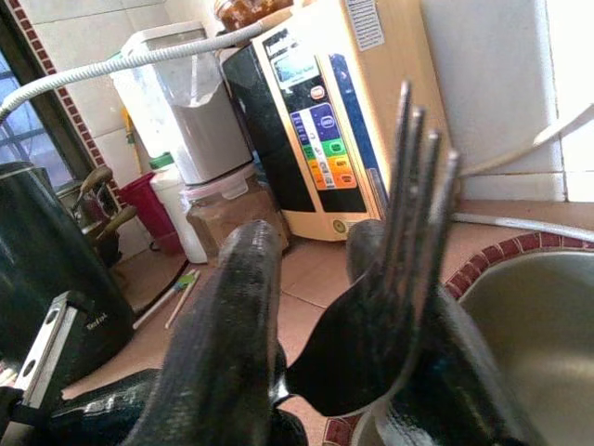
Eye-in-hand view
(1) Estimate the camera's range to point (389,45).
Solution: about 14.8 in
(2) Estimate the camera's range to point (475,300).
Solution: about 14.7 in
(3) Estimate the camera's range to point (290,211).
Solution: about 21.5 in
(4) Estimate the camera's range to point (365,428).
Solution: about 10.9 in
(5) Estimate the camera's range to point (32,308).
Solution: about 16.8 in
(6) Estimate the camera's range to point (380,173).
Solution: about 15.5 in
